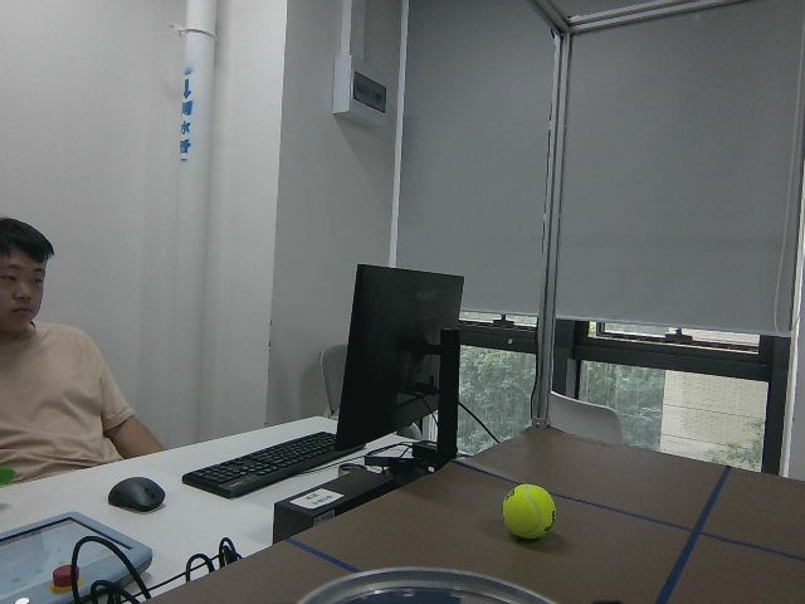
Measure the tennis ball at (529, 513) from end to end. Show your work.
Real size ≈ 6.5 cm
Endpoints: (529, 485), (529, 537)
Apparent size = 537 - 485 = 52 px
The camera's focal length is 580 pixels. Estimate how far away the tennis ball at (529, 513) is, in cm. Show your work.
Distance from the camera = focal length × real size / apparent size = 580 × 6.5 / 52 = 72.5 cm
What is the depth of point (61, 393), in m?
1.437
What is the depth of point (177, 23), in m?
2.381
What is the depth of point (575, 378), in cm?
264.3
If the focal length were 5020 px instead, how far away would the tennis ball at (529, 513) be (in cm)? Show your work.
Distance from the camera = focal length × real size / apparent size = 5020 × 6.5 / 52 = 627.5 cm
